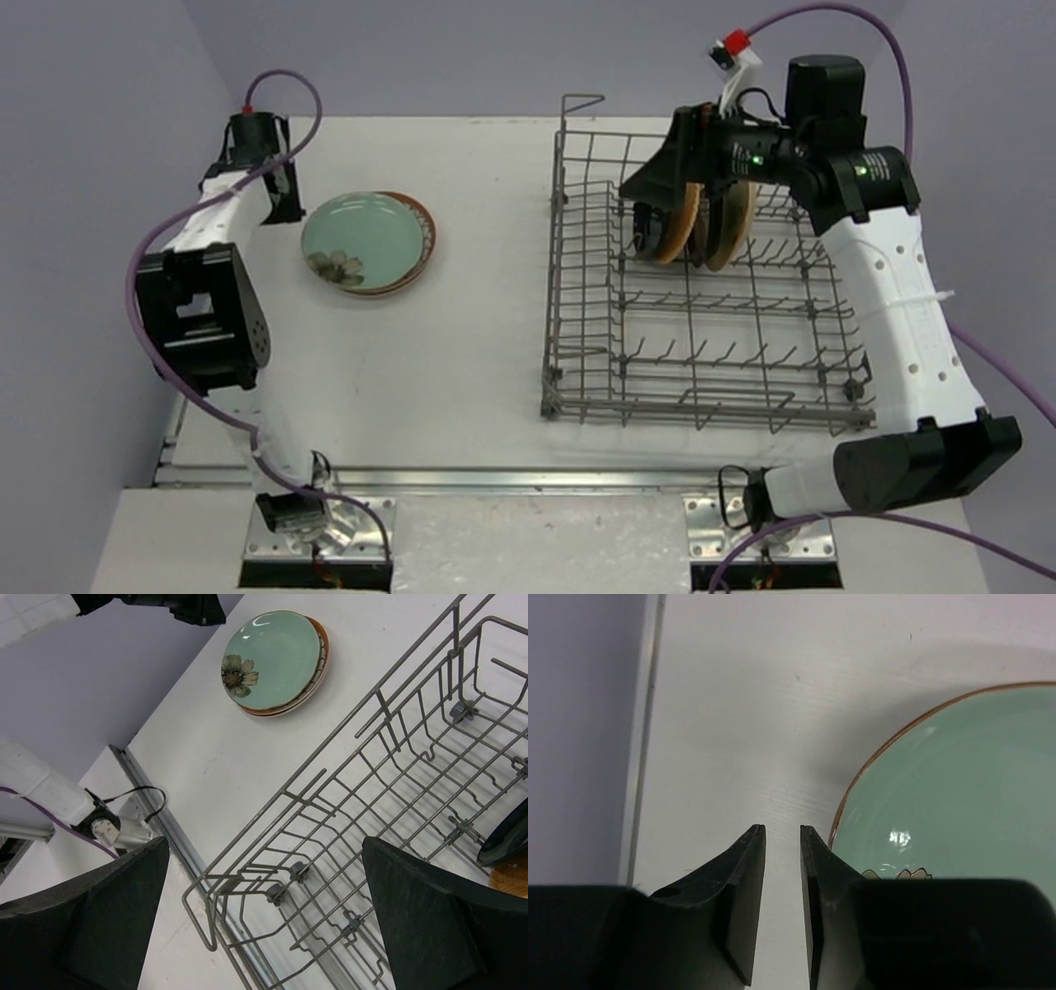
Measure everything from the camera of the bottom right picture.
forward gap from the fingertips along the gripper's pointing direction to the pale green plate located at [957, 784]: 6 cm
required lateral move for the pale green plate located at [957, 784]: Right
